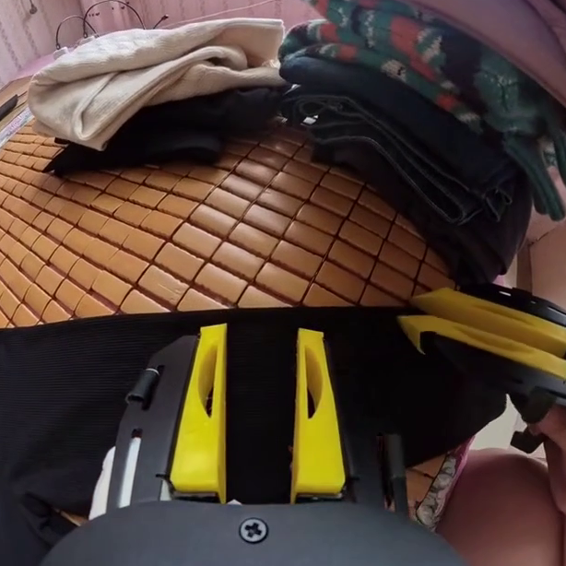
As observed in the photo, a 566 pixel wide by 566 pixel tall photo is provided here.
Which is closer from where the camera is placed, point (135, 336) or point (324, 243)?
point (135, 336)

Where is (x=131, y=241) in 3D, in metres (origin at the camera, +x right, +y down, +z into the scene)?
(-0.128, -0.039, 0.199)

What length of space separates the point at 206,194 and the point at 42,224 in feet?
0.631

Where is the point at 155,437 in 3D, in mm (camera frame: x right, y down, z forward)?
(-36, 43, 59)

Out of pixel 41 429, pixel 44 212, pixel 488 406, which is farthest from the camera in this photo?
pixel 44 212

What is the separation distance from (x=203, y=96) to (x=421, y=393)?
12.93 inches

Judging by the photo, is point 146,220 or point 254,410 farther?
point 146,220

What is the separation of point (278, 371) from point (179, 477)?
0.378 feet

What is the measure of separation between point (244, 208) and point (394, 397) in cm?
19.0

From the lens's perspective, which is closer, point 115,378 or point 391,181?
point 115,378

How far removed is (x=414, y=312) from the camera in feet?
0.619

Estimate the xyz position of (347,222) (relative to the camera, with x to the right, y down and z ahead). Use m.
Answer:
(0.056, -0.053, 0.222)

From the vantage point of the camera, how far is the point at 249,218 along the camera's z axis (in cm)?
21.5

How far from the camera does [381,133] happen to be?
188 mm

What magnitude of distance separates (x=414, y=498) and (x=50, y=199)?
1.505 feet

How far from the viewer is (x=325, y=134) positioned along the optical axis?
23.1 cm

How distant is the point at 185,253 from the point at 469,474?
31.2 centimetres

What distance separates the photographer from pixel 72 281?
0.592ft

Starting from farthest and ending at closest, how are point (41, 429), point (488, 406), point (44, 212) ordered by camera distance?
point (44, 212), point (488, 406), point (41, 429)

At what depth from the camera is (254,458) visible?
0.136 m

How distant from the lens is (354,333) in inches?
7.02

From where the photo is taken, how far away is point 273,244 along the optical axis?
0.206 m

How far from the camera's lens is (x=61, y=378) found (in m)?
0.139
